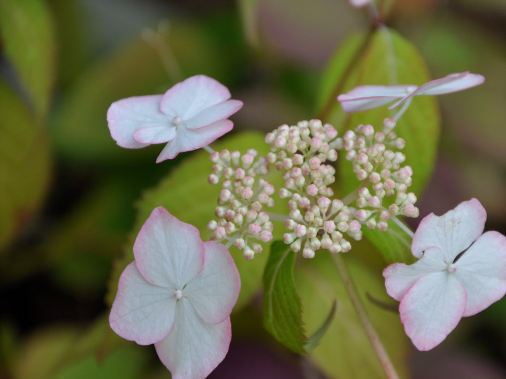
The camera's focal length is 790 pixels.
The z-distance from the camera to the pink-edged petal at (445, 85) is 6.7 in.
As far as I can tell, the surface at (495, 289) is 6.0 in from the camera.
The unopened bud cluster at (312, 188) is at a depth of 6.1 in.
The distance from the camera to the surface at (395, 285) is 6.0 in.
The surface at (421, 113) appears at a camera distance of 7.5 in.
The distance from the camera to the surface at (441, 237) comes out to 6.0 in.
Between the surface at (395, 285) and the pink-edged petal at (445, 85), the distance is 1.9 in.
